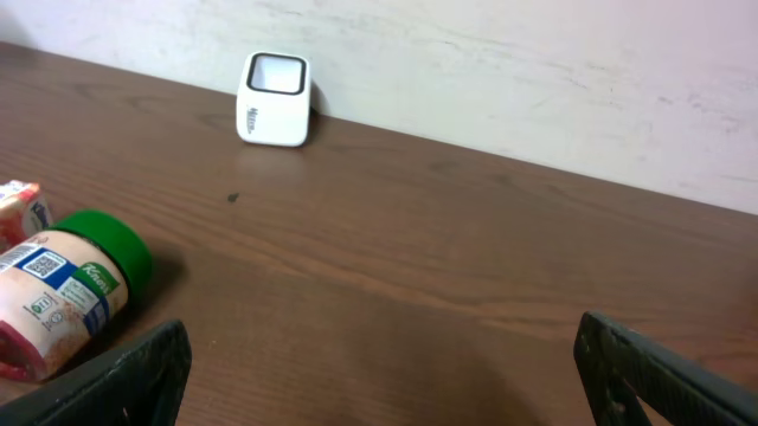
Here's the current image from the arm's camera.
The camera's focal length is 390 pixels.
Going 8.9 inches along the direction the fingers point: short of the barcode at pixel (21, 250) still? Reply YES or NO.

NO

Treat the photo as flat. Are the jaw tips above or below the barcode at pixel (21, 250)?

below

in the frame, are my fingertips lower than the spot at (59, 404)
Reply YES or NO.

NO

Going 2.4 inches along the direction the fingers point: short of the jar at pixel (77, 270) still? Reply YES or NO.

YES

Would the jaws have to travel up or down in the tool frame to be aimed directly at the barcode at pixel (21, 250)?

down

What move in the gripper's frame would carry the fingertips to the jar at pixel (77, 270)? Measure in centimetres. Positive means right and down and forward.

(-16.8, 4.7, 10.7)

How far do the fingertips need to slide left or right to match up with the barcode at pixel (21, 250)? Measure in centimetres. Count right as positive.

-19.4

